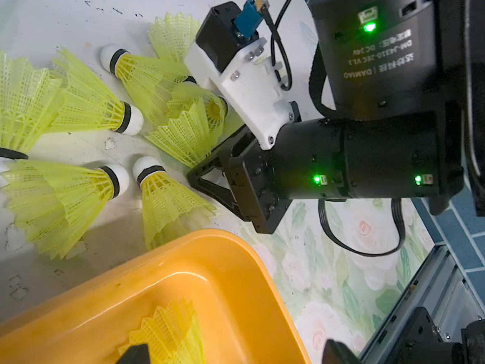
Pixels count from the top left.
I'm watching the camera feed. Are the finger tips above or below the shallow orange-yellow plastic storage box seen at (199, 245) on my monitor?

below

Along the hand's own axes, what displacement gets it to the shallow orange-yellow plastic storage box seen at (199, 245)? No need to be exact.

left by 0.03 m, down by 0.04 m, forward by 0.11 m

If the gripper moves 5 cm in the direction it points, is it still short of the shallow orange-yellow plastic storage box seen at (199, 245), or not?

yes

